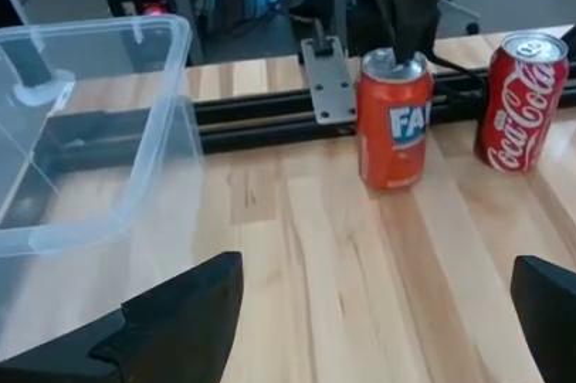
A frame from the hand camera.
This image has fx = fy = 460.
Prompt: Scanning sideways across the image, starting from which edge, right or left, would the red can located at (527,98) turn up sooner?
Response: right

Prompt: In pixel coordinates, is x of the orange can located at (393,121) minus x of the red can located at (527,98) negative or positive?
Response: negative

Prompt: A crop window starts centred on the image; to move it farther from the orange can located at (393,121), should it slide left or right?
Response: left

